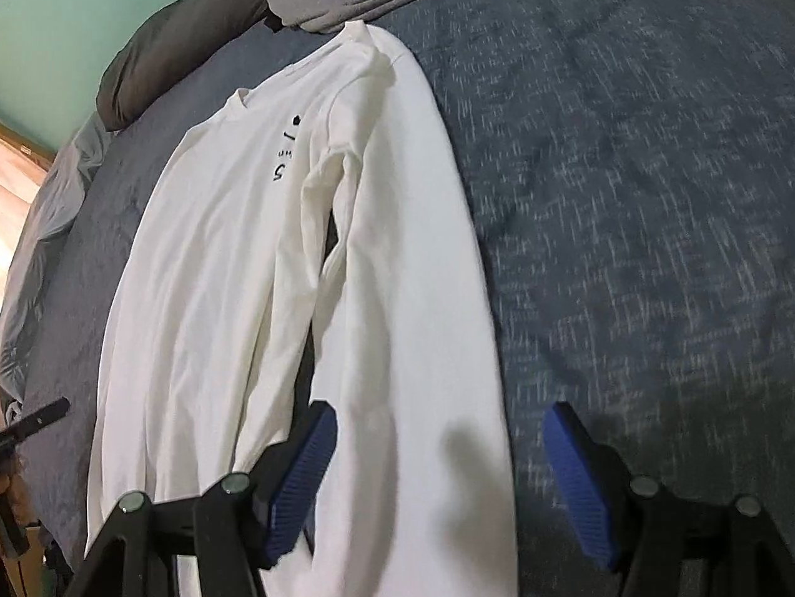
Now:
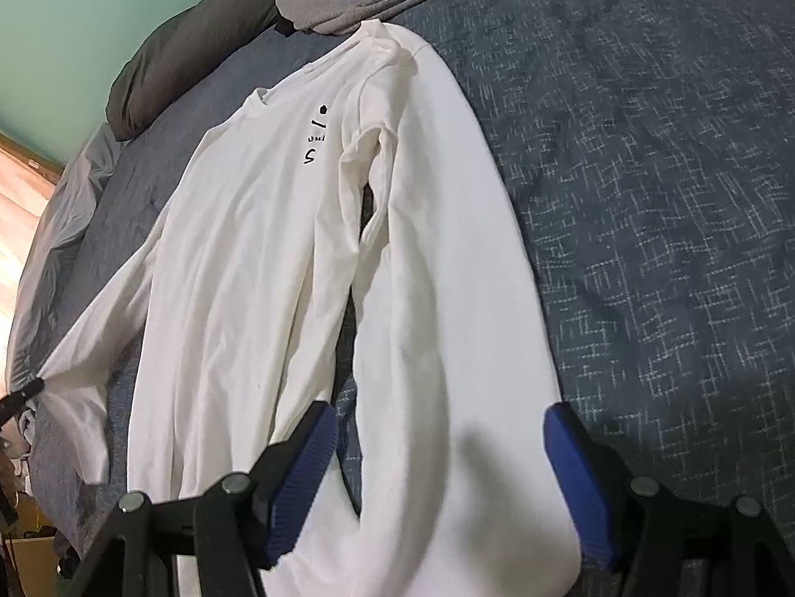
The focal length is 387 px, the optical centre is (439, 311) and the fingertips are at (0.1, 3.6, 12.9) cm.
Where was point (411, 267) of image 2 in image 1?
[365, 316]
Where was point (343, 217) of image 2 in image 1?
[304, 248]
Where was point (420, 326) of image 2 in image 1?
[370, 382]
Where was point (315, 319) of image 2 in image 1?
[272, 358]
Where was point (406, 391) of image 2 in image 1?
[355, 449]
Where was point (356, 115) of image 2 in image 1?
[324, 133]
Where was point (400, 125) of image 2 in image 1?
[367, 148]
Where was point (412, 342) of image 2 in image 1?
[361, 400]
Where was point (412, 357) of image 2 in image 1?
[360, 415]
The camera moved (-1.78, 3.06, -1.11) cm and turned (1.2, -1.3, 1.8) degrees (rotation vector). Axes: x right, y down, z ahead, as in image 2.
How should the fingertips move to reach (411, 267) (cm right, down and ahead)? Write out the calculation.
In image 1: (365, 316)
Lens distortion: small
With the camera's turn undone = (365, 316) rotated by (-1.2, 1.3, -1.8) degrees = (374, 326)
Disparity in y = 326 − 267 = 59 px
Pixels from centre = 326 − 311 = 15 px
Depth = (focal length × move down − pixels from centre × move ahead) ÷ disparity = (387 × 3.06 − 15 × (-1.11)) ÷ 59 = (1184.22 − (-16.65)) ÷ 59 = 1200.87 ÷ 59 = 20.4 cm
Right of the camera = (x − centre x) × depth ÷ focal length = (411 − 439) × 20.4 ÷ 387 = -1.5 cm
Down from the camera = (y − centre y) × depth ÷ focal length = (267 − 311) × 20.4 ÷ 387 = -2.3 cm
From the fingertips = (right, down, depth) − fingertips = (-1.5, -2.3, 20.4) − (0.1, 3.6, 12.9) = (-1.6, -5.9, 7.5) cm
If I closed now, would that point be between the fingertips? no
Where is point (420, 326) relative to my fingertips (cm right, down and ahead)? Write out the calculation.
In image 1: (370, 382)
Lens distortion: small
With the camera's turn undone = (370, 382) rotated by (-1.2, 1.3, -1.8) degrees = (381, 392)
Disparity in y = 392 − 326 = 66 px
Pixels from centre = 392 − 311 = 81 px
Depth = (focal length × move down − pixels from centre × move ahead) ÷ disparity = (387 × 3.06 − 81 × (-1.11)) ÷ 66 = (1184.22 − (-89.91)) ÷ 66 = 1274.13 ÷ 66 = 19.3 cm
Right of the camera = (x − centre x) × depth ÷ focal length = (420 − 439) × 19.3 ÷ 387 = -0.9 cm
Down from the camera = (y − centre y) × depth ÷ focal length = (326 − 311) × 19.3 ÷ 387 = 0.7 cm
From the fingertips = (right, down, depth) − fingertips = (-0.9, 0.7, 19.3) − (0.1, 3.6, 12.9) = (-1.0, -2.9, 6.4) cm
If I closed now, would that point be between the fingertips? no
